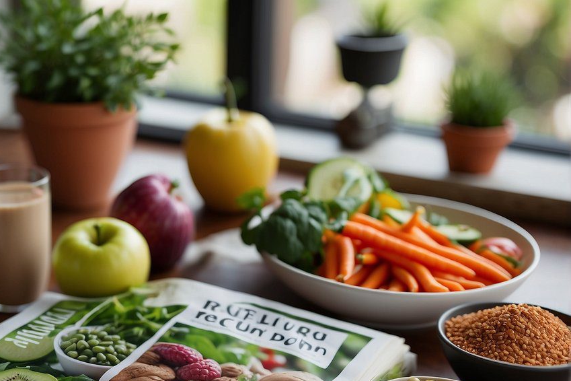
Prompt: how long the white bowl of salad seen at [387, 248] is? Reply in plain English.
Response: It's about 8 inches long.

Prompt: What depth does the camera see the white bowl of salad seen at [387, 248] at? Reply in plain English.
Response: 36 inches from the camera.

